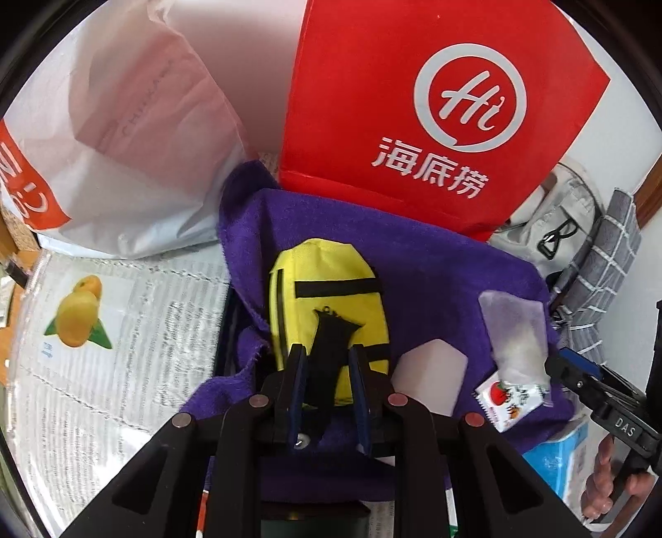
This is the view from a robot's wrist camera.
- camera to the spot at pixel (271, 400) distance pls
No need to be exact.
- Roughly 8 centimetres.
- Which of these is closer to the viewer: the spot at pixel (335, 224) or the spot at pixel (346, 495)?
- That would be the spot at pixel (346, 495).
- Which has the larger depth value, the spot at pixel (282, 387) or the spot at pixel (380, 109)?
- That's the spot at pixel (380, 109).
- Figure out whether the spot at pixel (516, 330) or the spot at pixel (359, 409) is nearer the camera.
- Pretty sure it's the spot at pixel (359, 409).
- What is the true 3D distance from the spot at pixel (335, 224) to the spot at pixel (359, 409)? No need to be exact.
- Looks like 15 centimetres.
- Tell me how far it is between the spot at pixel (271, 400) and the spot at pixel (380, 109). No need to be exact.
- Roughly 17 centimetres.
